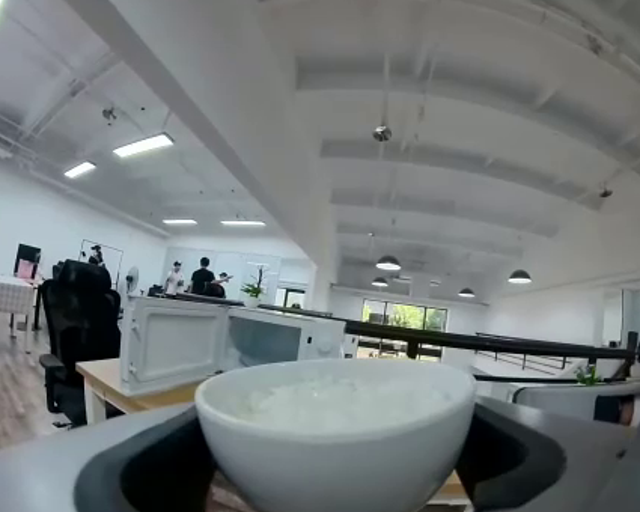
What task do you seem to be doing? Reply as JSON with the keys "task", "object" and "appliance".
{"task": "heating food", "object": "white bowl of food", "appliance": "microwave"}

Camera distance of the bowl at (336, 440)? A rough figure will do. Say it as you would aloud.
five centimetres

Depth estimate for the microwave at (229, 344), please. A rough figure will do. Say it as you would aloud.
eighty-one centimetres

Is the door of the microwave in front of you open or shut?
The microwave door is open.

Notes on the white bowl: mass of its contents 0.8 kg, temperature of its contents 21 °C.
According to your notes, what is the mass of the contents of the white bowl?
0.8 kg

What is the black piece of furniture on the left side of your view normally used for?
It is an office chair, normally used for sitting at a desk.

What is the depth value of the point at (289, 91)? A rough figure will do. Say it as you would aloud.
two hundred forty-four centimetres

